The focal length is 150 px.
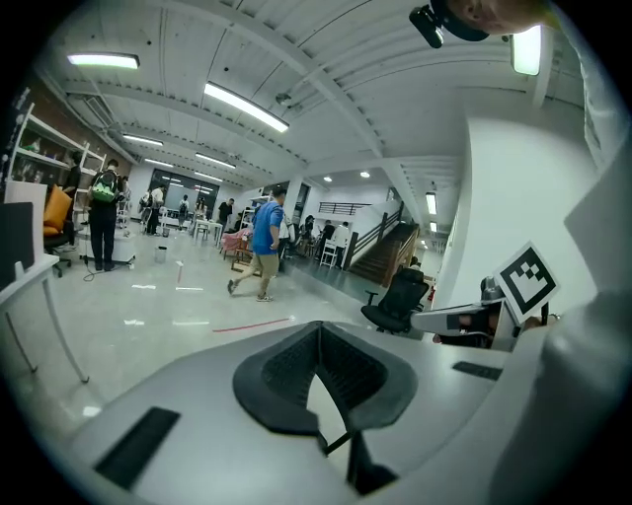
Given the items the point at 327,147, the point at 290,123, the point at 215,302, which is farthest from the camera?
the point at 327,147

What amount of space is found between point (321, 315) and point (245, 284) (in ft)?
4.531

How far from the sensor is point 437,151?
157.1 centimetres

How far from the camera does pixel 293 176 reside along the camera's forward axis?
3776mm

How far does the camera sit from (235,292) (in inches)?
79.82

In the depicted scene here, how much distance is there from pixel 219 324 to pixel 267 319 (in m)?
0.549

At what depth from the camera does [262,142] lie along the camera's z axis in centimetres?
257.4

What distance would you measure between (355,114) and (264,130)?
185.7cm

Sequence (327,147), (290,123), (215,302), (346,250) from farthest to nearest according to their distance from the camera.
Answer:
(346,250), (327,147), (290,123), (215,302)

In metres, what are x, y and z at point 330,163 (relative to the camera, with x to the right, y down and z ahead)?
(0.277, -1.895, 2.953)

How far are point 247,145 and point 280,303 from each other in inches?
143.40

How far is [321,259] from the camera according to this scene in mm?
4596

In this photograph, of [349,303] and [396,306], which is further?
[349,303]

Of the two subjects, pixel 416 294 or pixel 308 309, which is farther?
pixel 308 309

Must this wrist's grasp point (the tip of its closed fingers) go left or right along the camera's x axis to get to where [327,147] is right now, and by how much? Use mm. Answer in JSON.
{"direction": "right", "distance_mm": 186}

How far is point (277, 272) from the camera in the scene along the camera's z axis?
3607 mm

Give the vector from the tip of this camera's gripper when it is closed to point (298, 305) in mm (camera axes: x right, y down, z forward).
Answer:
(-299, 795, 2122)

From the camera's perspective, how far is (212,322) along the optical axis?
1265 millimetres

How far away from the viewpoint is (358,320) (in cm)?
219.2

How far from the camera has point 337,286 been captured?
2.792 m

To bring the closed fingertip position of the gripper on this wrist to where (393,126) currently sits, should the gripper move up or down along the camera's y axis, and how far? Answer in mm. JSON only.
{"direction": "up", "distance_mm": 1765}

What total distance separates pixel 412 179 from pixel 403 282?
2354 millimetres

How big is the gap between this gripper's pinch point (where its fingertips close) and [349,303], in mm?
2461

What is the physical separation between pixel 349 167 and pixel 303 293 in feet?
8.636

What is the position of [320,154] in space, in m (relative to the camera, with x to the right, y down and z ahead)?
(0.064, -2.090, 2.905)

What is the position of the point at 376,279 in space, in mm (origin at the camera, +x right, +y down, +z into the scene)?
(1684, 824, 4049)

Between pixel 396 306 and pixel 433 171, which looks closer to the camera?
pixel 396 306
